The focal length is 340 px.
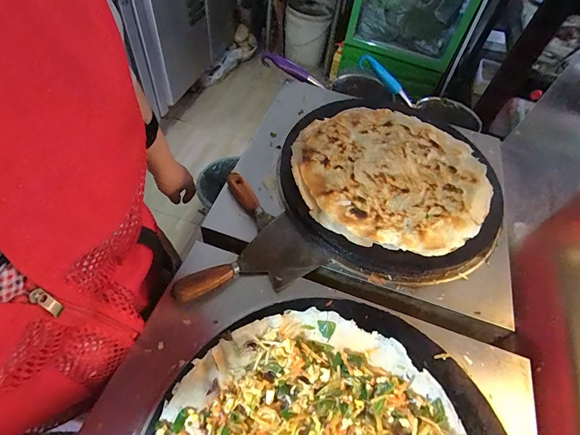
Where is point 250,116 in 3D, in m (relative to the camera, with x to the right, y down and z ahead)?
(-0.228, -0.584, 1.942)

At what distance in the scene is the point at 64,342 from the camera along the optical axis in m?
0.336

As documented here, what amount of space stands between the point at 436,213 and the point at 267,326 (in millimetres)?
320

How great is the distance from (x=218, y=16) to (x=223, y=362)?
208.3 cm

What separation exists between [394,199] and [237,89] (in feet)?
5.396

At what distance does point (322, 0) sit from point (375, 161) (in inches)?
69.45

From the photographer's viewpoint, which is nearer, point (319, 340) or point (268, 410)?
point (268, 410)

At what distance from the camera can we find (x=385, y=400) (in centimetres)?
35.5

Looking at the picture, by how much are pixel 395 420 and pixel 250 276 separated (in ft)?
0.798

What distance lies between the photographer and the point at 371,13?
166.2 cm

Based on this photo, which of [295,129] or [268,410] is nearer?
[268,410]

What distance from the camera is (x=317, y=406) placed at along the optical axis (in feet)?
1.152

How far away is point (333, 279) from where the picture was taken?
20.50 inches

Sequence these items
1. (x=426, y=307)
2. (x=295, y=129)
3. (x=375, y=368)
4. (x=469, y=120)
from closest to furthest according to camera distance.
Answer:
1. (x=375, y=368)
2. (x=426, y=307)
3. (x=295, y=129)
4. (x=469, y=120)

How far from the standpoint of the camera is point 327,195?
531mm

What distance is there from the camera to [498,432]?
1.203ft

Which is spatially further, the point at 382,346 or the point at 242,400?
the point at 382,346

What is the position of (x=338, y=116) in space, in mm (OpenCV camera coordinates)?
(93, -194, 643)

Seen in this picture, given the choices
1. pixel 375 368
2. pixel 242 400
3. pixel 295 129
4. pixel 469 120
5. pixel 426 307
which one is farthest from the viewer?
pixel 469 120

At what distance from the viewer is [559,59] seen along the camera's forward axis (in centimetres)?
115.4

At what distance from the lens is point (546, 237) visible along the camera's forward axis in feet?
2.075

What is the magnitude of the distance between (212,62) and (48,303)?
204.8cm

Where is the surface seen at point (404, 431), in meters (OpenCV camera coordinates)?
(0.121, 0.227, 0.355)
